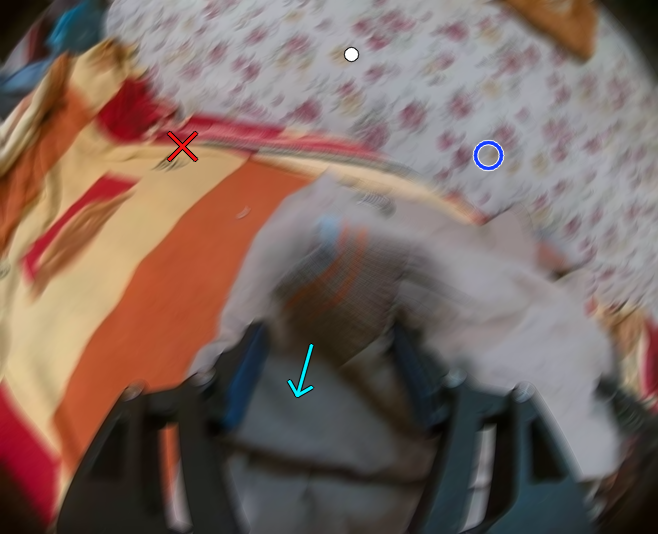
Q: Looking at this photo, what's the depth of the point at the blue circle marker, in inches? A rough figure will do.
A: 8 inches
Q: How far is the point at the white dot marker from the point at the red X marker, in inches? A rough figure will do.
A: 8 inches
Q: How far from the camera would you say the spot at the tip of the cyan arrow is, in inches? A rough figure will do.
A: 4 inches
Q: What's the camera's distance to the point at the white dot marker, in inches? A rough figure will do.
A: 8 inches
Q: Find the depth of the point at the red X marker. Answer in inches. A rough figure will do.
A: 9 inches
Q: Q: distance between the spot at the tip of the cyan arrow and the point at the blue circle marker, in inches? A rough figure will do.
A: 11 inches
